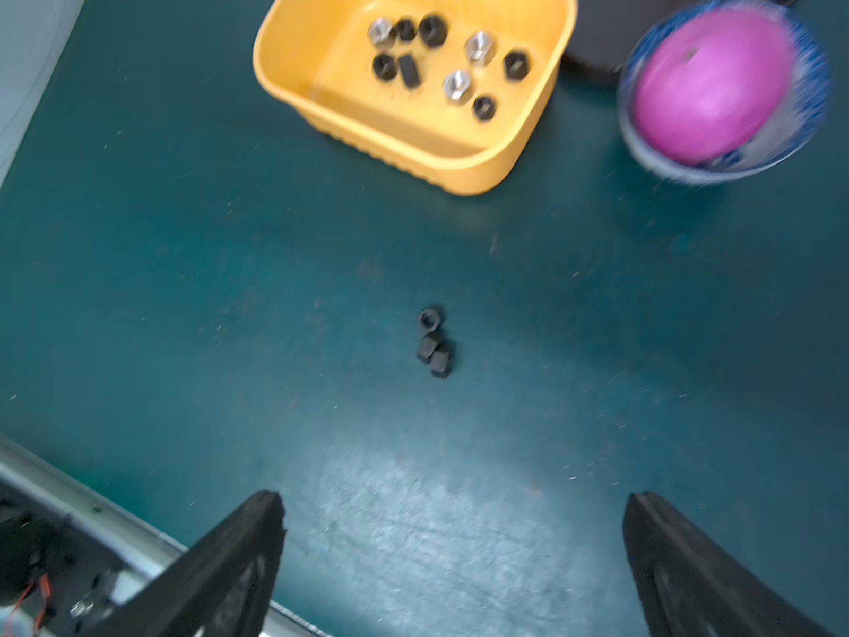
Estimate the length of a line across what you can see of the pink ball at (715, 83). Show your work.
Physical size ~ 7.6 cm
Endpoints: (661, 43), (765, 120)
Apparent size = sqrt((765 - 661)**2 + (120 - 43)**2) = 129 px
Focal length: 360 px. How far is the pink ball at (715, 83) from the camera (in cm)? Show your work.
Depth = focal length * physical size / apparent size = 360 * 7.6 / 129 = 21.2 cm
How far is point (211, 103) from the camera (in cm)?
39.4
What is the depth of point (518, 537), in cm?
25.2
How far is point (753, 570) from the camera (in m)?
0.223
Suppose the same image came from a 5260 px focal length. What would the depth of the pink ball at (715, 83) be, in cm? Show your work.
Depth = focal length * physical size / apparent size = 5260 * 7.6 / 129 = 309.9 cm
